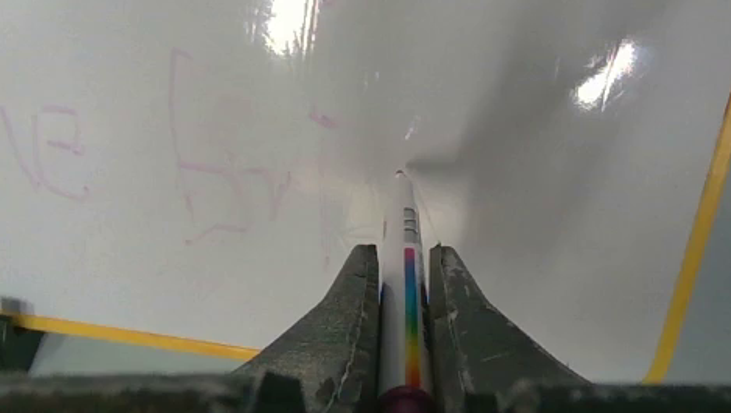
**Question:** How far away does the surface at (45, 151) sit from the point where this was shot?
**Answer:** It's roughly 255 millimetres from the lens.

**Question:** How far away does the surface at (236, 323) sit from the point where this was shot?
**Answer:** It's roughly 271 millimetres from the lens.

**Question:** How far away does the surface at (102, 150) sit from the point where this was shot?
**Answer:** It's roughly 252 millimetres from the lens.

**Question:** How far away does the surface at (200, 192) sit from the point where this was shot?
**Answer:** It's roughly 253 millimetres from the lens.

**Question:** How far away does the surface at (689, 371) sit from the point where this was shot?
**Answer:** It's roughly 292 millimetres from the lens.

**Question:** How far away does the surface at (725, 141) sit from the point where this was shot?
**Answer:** It's roughly 223 millimetres from the lens.

